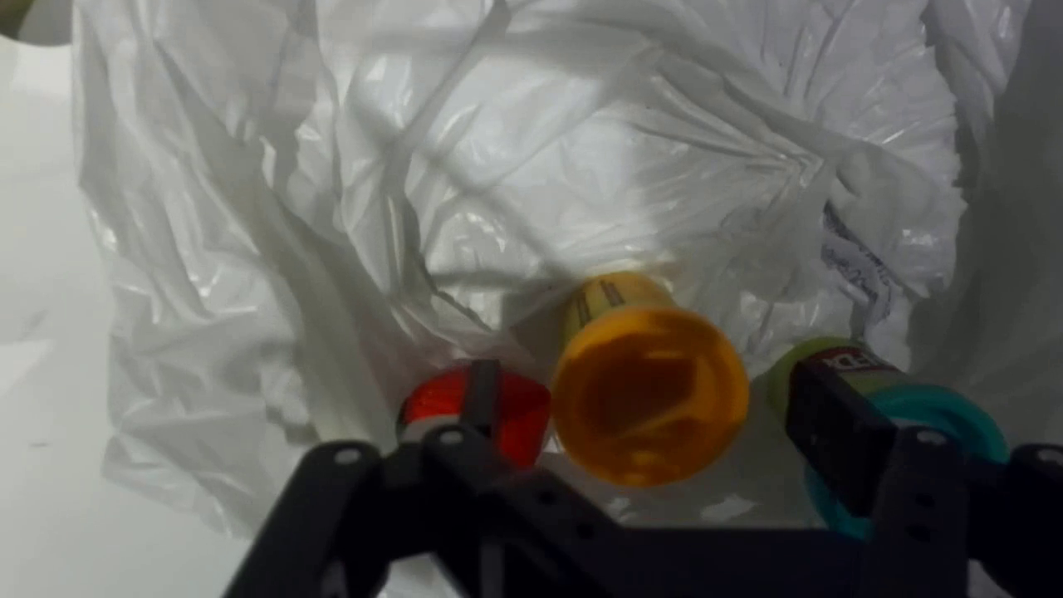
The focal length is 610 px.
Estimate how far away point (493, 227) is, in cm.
19.2
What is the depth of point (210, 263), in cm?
15.0
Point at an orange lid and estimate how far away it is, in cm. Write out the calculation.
Pixel: (649, 399)
Edges: (579, 465), (695, 313)
Span in pixels = √((695 - 579)² + (465 - 313)²) = 191 px
Actual span ≈ 5.0 cm
Depth = focal length · actual span / span in pixels = 610 · 5.0 / 191 = 16.0 cm
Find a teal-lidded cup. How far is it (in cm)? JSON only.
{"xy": [942, 414], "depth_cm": 15.9}
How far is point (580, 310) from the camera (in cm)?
18.2
